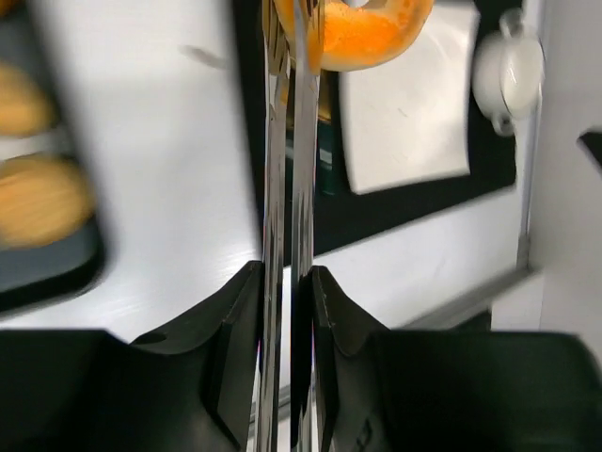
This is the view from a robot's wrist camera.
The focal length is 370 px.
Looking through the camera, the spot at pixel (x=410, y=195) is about 494 mm away.
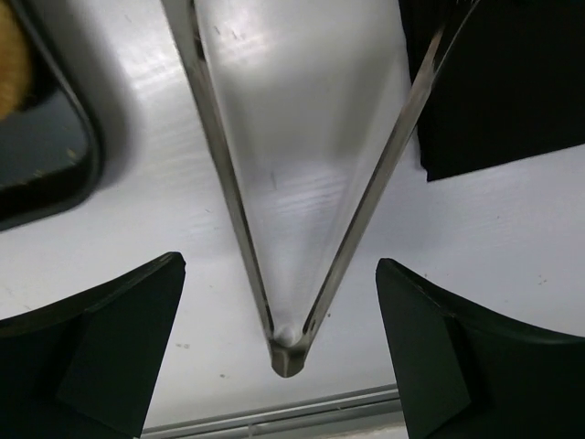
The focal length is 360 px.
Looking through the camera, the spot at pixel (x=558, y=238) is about 205 mm away.
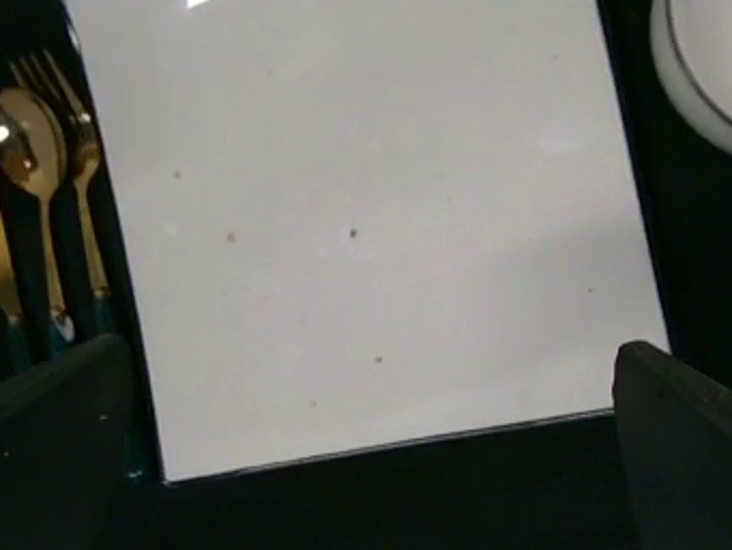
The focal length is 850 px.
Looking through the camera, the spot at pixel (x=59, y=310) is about 380 mm away.
